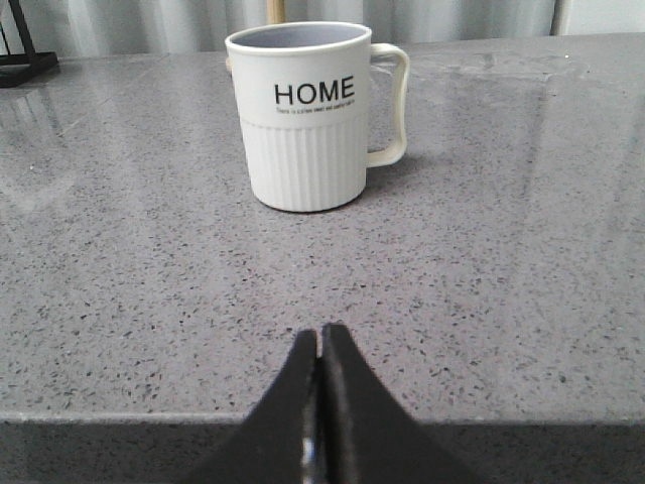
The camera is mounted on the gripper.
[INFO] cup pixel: x=307, y=115
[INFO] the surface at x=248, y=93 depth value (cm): 27
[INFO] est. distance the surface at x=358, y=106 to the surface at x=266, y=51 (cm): 6
